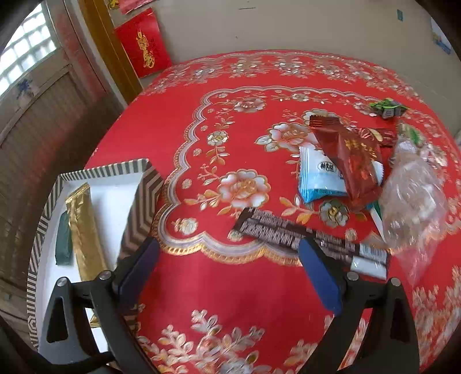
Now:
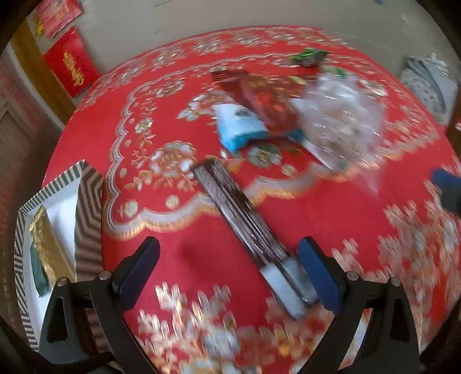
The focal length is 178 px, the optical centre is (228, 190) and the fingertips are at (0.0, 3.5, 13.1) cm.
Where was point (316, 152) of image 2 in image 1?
[380, 226]
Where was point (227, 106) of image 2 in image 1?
[312, 151]
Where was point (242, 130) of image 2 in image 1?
[323, 185]
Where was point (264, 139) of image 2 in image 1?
[338, 197]
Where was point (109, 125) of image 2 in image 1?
[178, 124]
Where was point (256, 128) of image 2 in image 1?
[337, 188]
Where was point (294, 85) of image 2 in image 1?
[374, 143]
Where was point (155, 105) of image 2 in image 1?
[232, 119]
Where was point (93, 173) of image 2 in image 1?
[154, 175]
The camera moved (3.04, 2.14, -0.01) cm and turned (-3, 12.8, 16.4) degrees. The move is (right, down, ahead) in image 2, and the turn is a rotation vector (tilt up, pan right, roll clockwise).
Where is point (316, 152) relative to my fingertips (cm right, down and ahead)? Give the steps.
Match in image 1: (380, 226)
Lens distortion: significant, but it mostly cancels in the depth
Without the rotation = (380, 226) rotated by (3, -12.8, -16.4) degrees = (323, 179)
Shift in y = 179 − 152 = 27 px
Pixels from centre = 179 − 190 = -11 px
Depth = (focal length × move down − pixels from centre × move ahead) / shift = (178 × 2.14 − (-11) × (-0.01)) / 27 = (380.92 − 0.11) / 27 = 380.81 / 27 = 14.1 cm
Right of the camera ≈ 7.8 cm
Down from the camera ≈ -3.3 cm
Offset = (right, down, depth) − fingertips = (7.8, -3.3, 14.1) − (0.0, 3.5, 13.1) = (7.8, -6.8, 1.0) cm
Between the fingers? no
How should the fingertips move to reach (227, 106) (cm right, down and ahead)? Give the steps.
Match in image 1: (312, 151)
Lens distortion: too large to triangulate
Depth ≈ 15.0 cm
Right of the camera ≈ -0.1 cm
Down from the camera ≈ -7.7 cm
Offset = (right, down, depth) − fingertips = (-0.1, -7.7, 15.0) − (0.0, 3.5, 13.1) = (-0.1, -11.2, 1.9) cm
Between the fingers? no
